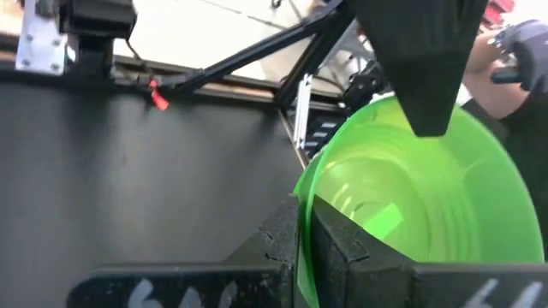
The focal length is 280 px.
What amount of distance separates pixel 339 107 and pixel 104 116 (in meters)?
0.53

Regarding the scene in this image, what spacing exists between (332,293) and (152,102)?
47.9 centimetres

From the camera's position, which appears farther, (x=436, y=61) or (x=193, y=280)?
(x=436, y=61)

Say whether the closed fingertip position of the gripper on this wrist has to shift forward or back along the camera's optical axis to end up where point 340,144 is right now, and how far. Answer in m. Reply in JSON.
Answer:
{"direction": "forward", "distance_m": 0.027}

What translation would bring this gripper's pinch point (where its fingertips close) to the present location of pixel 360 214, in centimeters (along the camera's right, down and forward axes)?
(3.4, 1.1, 3.6)

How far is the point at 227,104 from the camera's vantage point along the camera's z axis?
56.0 cm

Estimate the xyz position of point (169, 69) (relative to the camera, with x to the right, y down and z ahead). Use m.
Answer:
(-0.200, -0.162, 0.515)

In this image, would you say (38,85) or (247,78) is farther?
(247,78)

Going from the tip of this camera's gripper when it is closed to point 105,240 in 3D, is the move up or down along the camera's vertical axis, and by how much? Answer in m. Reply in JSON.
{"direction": "down", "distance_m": 0.078}

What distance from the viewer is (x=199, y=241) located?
1.215 feet

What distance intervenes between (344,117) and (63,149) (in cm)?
59.3

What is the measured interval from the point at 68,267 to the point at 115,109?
0.781 feet

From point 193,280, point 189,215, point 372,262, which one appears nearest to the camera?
point 193,280

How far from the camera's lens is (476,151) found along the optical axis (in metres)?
0.14

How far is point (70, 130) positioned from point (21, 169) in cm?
7.6

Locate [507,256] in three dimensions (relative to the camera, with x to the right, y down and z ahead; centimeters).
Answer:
(11.1, 4.8, 13.1)

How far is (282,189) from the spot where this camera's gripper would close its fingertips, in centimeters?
39.1

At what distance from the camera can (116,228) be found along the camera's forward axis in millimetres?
331

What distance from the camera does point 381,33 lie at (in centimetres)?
9.6

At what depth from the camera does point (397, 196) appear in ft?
0.50

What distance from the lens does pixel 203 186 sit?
42.2 centimetres

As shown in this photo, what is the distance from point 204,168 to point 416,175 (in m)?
0.35

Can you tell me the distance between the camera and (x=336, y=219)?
3.15 inches

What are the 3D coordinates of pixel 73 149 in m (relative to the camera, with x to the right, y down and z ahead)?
(-0.267, -0.010, 0.361)

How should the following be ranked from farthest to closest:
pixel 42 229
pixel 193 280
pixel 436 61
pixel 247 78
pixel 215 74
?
pixel 247 78
pixel 215 74
pixel 42 229
pixel 436 61
pixel 193 280

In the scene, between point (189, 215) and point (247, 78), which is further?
point (247, 78)

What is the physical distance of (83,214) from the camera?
1.061 ft
